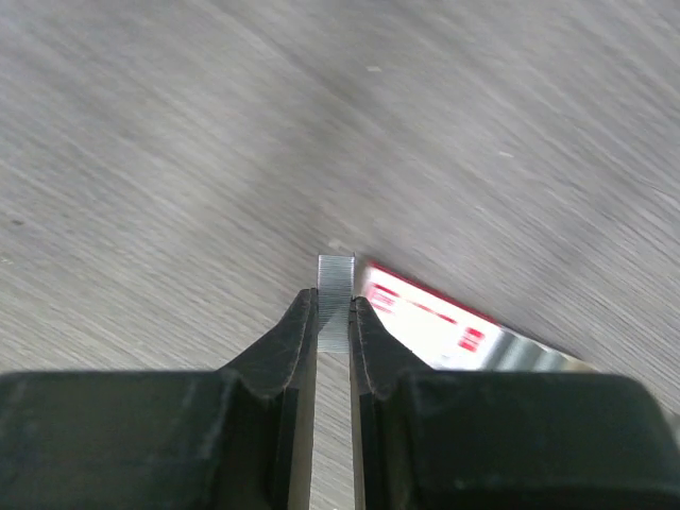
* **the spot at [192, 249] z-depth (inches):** 7
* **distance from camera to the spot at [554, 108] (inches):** 7
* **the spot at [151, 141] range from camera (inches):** 7
